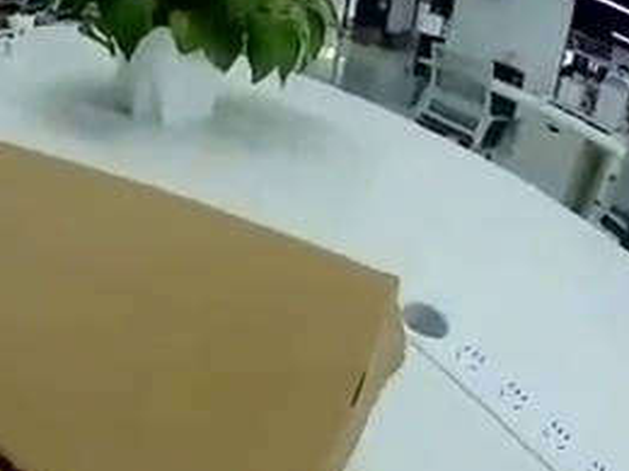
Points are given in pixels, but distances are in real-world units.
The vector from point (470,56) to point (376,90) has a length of 1.77 m.
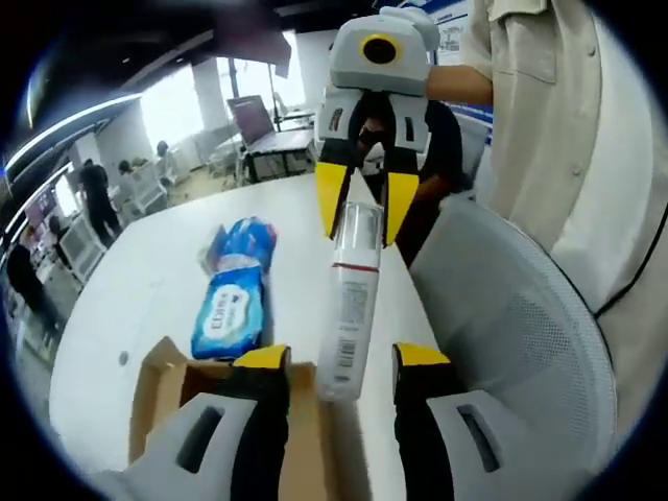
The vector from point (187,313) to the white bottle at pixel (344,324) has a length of 0.39 m.
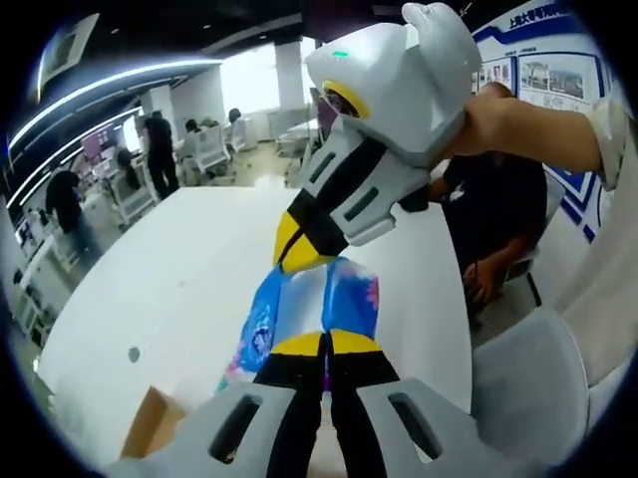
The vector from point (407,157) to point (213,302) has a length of 0.41 m.
